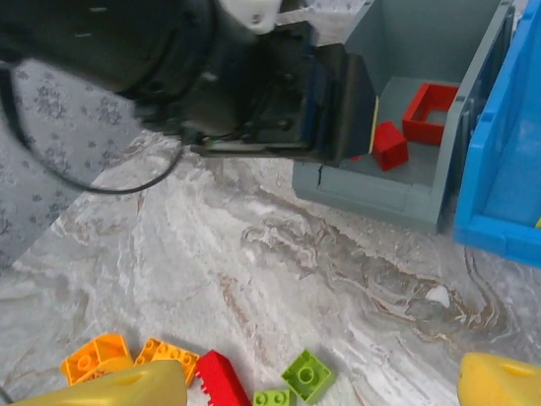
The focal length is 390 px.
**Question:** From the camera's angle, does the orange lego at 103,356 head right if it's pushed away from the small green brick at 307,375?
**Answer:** No.

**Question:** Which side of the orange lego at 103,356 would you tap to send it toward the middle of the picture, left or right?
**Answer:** Left.

